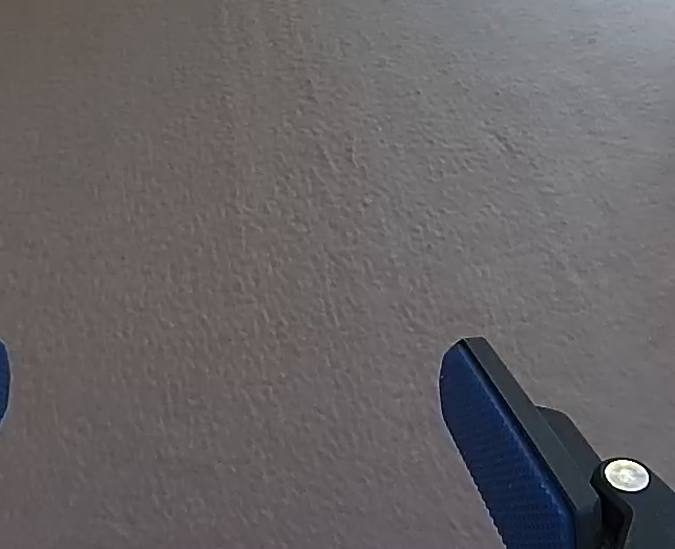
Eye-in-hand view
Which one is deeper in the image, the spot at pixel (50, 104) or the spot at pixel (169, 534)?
the spot at pixel (50, 104)

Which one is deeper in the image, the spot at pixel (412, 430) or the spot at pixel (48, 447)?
the spot at pixel (412, 430)

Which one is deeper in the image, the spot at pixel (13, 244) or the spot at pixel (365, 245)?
the spot at pixel (365, 245)

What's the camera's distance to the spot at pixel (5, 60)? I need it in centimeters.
25 centimeters

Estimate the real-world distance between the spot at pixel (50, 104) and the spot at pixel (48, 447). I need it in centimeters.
15 centimeters

